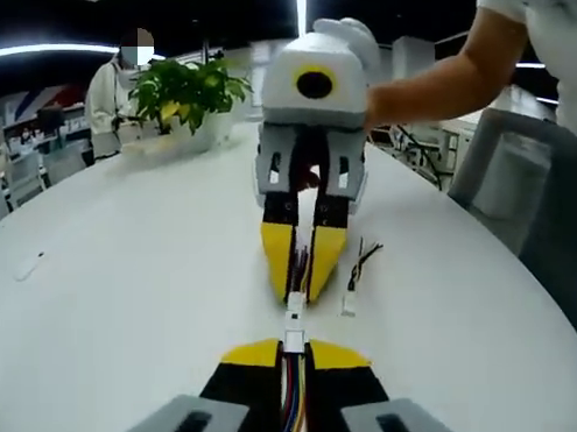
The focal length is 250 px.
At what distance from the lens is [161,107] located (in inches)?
21.58

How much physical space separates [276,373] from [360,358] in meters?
0.03

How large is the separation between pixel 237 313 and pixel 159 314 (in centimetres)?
5.8

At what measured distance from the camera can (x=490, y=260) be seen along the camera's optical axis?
0.18 m

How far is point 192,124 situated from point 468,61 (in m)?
0.64

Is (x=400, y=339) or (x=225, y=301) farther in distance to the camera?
(x=225, y=301)

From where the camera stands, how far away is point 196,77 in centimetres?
57.1

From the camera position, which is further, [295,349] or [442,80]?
[442,80]

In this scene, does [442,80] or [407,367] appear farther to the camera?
[442,80]

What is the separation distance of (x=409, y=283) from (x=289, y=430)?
0.14 meters

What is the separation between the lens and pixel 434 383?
0.09 meters

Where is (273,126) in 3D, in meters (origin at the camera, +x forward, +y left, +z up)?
(0.179, 0.012, 0.068)

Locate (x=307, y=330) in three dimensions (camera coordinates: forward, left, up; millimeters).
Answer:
(138, -11, -69)

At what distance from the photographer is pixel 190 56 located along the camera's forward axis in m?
4.82

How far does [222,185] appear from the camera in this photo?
393mm

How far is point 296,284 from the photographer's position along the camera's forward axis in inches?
6.44

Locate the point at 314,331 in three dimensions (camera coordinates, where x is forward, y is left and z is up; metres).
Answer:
(0.137, -0.015, -0.069)

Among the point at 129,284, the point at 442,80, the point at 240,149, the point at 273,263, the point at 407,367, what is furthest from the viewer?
the point at 240,149

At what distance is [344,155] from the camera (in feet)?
0.57

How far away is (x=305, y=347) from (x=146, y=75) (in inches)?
30.15

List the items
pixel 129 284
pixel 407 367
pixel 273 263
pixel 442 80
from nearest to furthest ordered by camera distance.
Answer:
pixel 407 367 < pixel 273 263 < pixel 129 284 < pixel 442 80

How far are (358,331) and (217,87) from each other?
693 mm

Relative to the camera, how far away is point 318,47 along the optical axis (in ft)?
0.42
